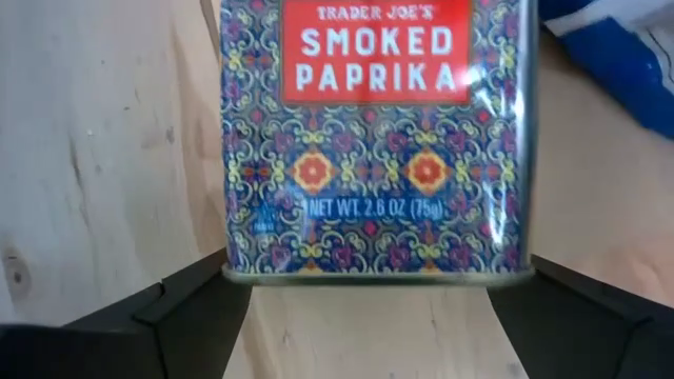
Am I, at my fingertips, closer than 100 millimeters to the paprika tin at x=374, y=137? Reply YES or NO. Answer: YES
